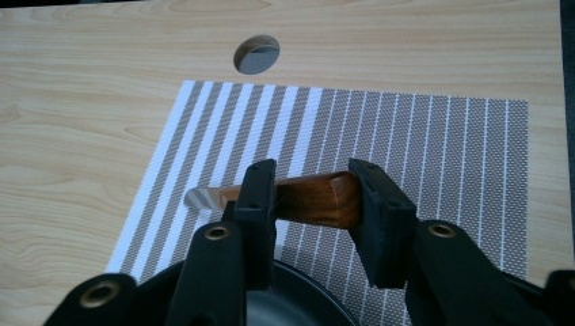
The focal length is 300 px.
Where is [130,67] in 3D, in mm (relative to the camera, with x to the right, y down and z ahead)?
(-182, -111, 342)

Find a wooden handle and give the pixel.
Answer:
(319, 198)

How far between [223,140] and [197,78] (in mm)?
85

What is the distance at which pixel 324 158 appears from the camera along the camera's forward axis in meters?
0.24

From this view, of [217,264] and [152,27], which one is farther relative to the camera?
[152,27]

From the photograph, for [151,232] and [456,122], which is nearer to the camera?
[456,122]

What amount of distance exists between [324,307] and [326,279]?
0.03m

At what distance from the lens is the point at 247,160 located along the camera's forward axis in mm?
255

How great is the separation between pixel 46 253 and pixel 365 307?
0.29 metres

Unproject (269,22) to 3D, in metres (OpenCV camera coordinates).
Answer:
(-0.019, -0.147, 0.309)

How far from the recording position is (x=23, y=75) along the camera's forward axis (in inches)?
15.46

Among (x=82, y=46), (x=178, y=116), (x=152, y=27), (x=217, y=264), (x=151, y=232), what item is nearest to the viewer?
(x=217, y=264)

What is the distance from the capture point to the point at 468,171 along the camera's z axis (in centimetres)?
20.6

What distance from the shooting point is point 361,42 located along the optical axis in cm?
26.9

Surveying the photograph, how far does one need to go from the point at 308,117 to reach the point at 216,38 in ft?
0.49

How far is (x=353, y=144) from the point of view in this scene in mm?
235

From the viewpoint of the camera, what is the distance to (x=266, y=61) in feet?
0.97

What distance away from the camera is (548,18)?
0.23m
